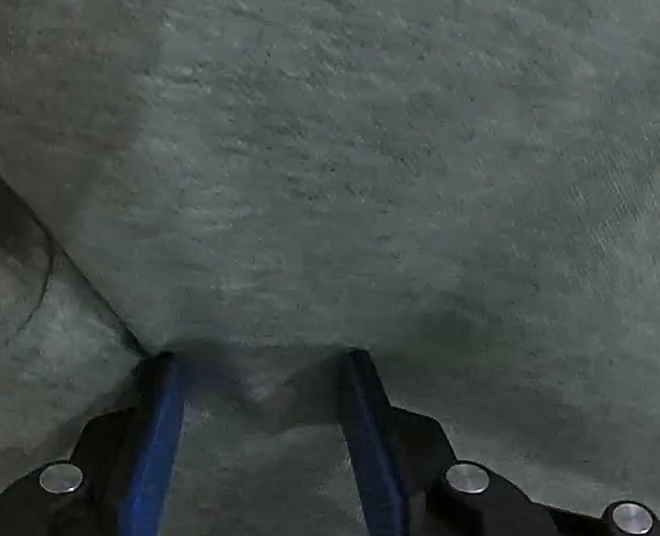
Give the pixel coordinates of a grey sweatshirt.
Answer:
[398, 81]

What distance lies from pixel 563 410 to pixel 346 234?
67 mm

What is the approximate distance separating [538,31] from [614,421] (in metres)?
0.09

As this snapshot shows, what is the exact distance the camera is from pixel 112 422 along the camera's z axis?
8.7 cm

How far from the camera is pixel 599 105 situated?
0.300 ft

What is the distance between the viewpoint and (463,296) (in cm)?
10.7

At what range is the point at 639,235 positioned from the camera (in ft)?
0.34

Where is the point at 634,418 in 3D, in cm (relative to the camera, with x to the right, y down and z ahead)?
(7.5, 3.7, 12.1)

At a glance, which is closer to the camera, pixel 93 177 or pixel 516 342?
pixel 93 177

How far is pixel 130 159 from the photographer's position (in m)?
0.08

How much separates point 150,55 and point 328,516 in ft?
0.31

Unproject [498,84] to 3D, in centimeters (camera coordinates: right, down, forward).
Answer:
(2.8, -3.0, 8.8)

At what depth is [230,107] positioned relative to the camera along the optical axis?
0.09 metres

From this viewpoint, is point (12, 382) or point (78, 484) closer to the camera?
point (78, 484)

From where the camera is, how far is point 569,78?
0.09m

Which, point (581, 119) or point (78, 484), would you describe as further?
point (581, 119)

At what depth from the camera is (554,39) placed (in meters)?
0.09

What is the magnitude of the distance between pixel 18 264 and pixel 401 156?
0.07 m
